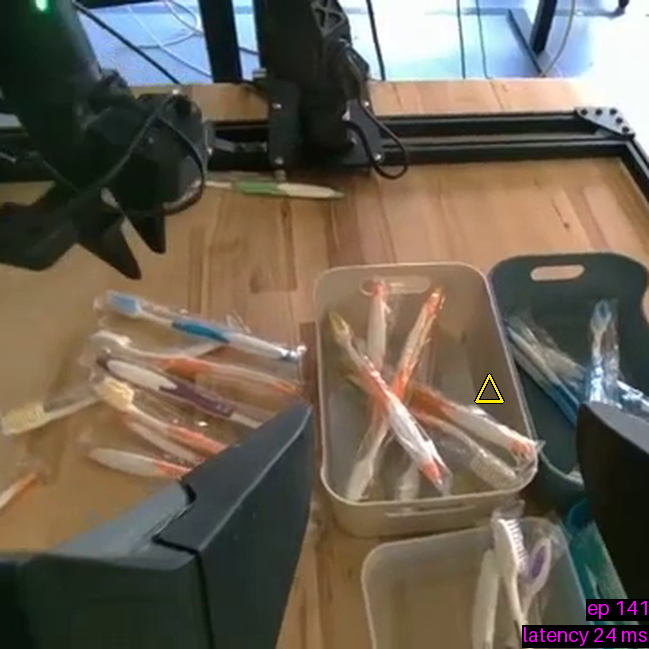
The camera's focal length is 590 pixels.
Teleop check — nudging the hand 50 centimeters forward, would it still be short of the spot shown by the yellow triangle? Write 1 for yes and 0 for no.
0

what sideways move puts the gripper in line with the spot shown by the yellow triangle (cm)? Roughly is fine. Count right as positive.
6

